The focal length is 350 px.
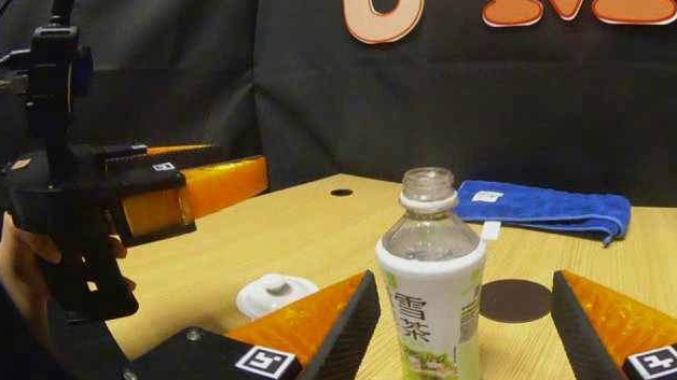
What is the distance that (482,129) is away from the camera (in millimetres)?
568

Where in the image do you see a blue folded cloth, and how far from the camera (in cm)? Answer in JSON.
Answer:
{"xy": [546, 210], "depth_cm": 45.3}

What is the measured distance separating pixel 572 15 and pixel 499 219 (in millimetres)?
388

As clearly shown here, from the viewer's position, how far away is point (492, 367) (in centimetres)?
23.8

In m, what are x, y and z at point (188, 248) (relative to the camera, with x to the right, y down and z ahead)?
(-0.274, 0.123, 0.563)

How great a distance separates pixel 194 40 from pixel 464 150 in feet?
2.613

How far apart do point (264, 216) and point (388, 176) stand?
302 mm

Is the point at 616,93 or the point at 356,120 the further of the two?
the point at 356,120

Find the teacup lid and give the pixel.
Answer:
(274,294)

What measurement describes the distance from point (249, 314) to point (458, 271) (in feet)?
0.979

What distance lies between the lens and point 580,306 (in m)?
0.100

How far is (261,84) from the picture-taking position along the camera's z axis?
956 millimetres

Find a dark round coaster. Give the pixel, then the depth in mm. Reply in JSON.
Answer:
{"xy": [515, 299], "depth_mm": 318}

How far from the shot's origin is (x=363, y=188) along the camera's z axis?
76.3 cm

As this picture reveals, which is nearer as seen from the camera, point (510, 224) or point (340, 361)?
point (340, 361)

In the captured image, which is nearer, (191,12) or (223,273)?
(223,273)

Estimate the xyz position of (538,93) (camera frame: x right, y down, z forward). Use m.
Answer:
(0.316, -0.174, 0.463)

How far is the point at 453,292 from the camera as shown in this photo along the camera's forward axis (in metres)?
0.144

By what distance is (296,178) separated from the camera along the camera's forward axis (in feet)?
3.234

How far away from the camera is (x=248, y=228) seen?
2.041ft
